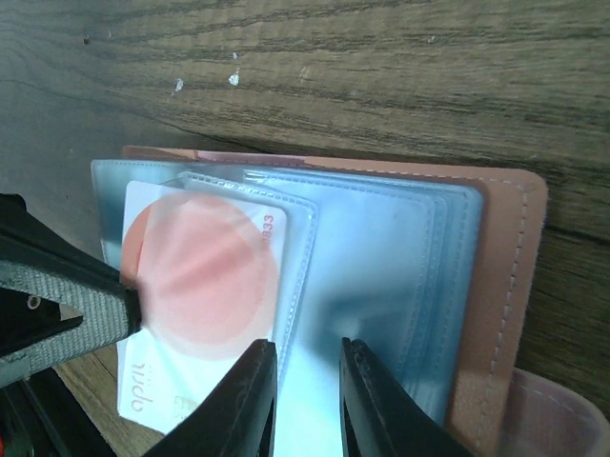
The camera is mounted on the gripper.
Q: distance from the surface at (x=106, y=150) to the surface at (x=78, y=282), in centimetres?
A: About 9.9 centimetres.
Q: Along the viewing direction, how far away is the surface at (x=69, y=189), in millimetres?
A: About 222 millimetres.
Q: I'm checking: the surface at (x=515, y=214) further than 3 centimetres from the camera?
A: Yes.
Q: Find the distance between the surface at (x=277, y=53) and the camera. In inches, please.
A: About 4.6 inches.
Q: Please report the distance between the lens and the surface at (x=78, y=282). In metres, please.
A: About 0.115 metres.
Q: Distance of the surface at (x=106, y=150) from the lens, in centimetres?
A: About 19.0 centimetres.
